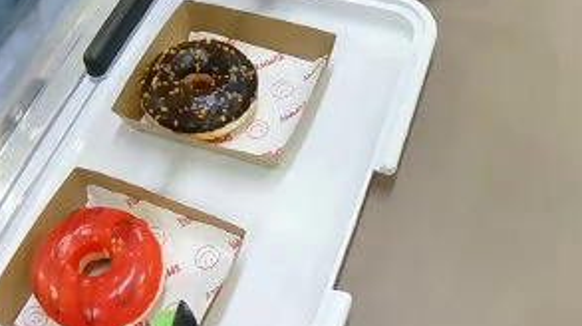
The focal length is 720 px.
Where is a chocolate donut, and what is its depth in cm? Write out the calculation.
Location: (199, 94)
Edges: (142, 90), (257, 90)
Span in pixels = 257 - 142 = 115 px
Real span ≈ 9.0 cm
Distance from the camera = focal length · real span / span in pixels = 720 · 9.0 / 115 = 56.3 cm
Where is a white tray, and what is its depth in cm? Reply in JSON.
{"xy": [275, 325], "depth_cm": 45.2}
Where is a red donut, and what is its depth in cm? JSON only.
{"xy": [98, 263], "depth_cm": 45.6}
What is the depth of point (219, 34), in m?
0.607
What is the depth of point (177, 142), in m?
0.532
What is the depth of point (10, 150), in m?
0.322
